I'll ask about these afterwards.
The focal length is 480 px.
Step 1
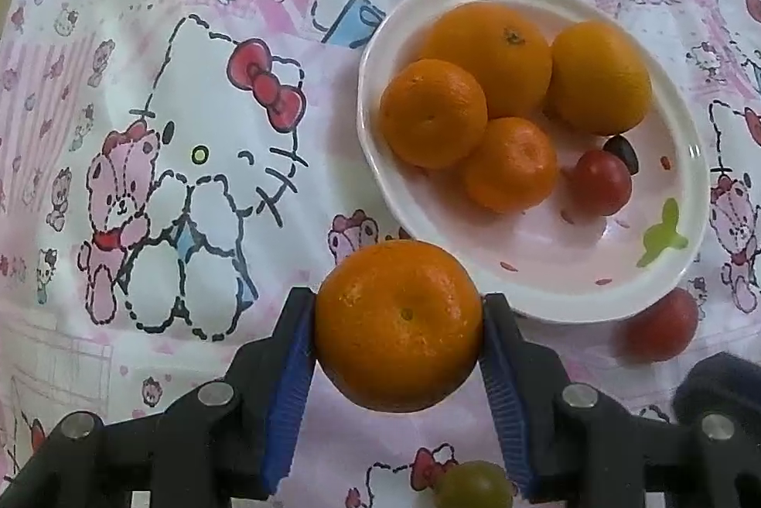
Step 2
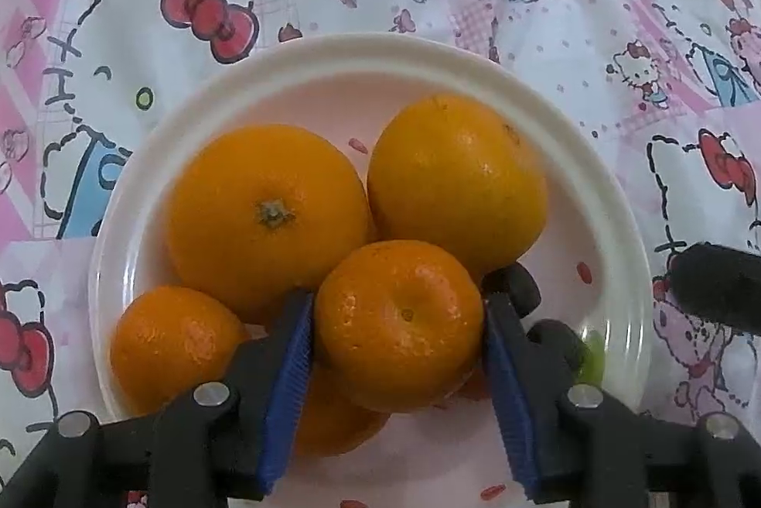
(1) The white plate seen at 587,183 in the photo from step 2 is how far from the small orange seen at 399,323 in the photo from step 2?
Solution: Roughly 11.5 cm.
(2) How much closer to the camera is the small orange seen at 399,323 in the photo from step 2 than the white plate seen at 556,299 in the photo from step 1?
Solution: 8.8 cm.
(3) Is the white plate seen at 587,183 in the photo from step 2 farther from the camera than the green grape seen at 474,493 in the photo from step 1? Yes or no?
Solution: Yes.
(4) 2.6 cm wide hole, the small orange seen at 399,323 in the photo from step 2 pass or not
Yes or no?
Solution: No.
